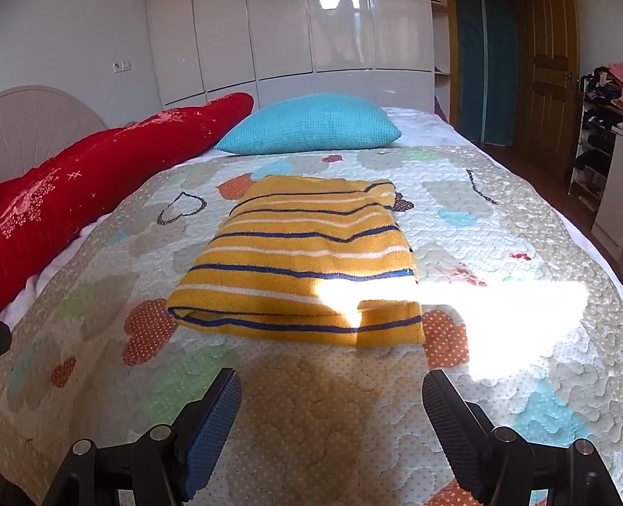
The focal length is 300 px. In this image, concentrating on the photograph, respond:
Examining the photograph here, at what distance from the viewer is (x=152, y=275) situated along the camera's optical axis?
0.36 m

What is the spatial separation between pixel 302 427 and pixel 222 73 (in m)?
2.42

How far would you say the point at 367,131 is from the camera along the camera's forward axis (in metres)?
0.62

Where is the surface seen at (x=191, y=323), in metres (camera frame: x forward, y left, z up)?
(0.237, 0.103, -0.058)

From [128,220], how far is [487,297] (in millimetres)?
621

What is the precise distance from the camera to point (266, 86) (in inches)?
77.71

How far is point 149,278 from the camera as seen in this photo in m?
0.35

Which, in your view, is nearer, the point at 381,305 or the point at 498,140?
the point at 381,305

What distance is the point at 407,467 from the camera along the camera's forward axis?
0.459 ft

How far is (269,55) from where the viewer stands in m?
1.82

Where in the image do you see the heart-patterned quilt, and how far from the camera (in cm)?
(317, 425), 17.3 cm

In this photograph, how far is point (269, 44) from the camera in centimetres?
177.3

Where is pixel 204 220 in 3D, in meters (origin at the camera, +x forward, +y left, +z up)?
(0.471, 0.176, 0.057)

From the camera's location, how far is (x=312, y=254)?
24.1 cm

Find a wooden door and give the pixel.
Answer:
[546, 65]

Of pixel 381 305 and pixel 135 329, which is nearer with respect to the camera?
pixel 381 305

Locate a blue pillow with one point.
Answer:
[312, 123]

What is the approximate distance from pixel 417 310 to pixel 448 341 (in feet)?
0.13

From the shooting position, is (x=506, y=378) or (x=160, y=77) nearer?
(x=506, y=378)

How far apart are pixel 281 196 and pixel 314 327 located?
0.530 feet
